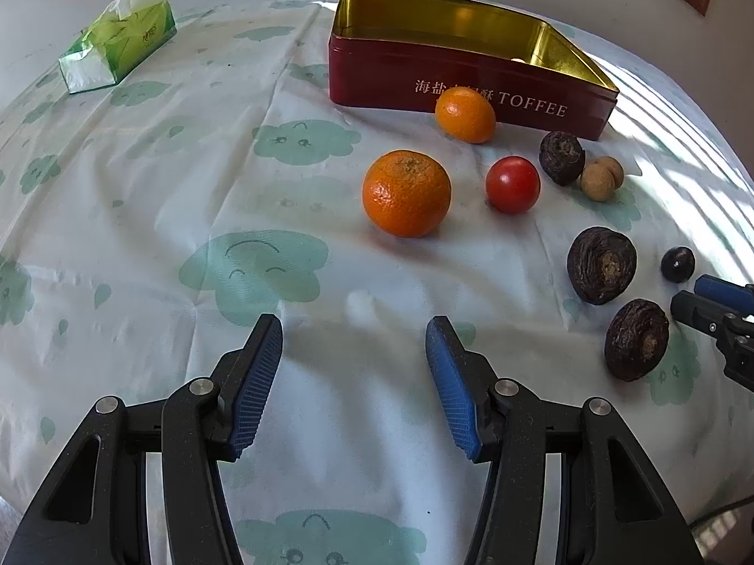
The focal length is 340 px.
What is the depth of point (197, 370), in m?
0.117
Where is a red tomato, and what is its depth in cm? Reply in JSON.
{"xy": [512, 184], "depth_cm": 15.3}
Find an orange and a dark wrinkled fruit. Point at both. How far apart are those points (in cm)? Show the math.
Orange: pixel (406, 186), depth ≈ 13.8 cm
Dark wrinkled fruit: pixel (602, 257), depth ≈ 12.8 cm
Gap across the image ≈ 10.3 cm
Depth gap = 13.8 − 12.8 = 1.0 cm
Total distance = √(gap across the image² + depth gap²) = √(10.3² + 1.0²) = 10.3 cm
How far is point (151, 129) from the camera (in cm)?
21.0
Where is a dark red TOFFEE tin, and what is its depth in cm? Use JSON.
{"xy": [397, 46], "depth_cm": 18.5}
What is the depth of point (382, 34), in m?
0.313
